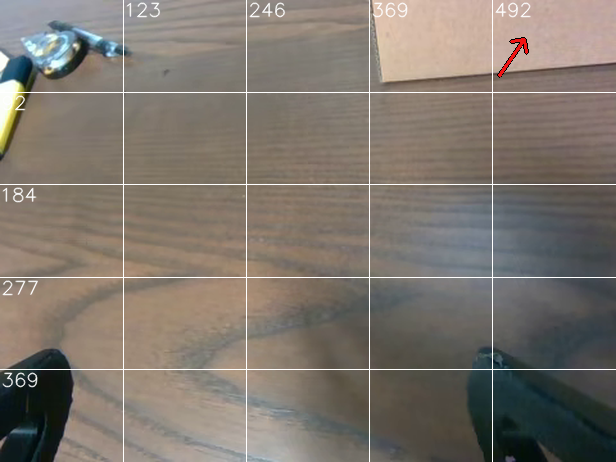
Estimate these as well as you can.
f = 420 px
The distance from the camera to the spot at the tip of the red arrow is 8.0 inches.
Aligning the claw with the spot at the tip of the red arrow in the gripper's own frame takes 5.0 inches right and 2.8 inches up.
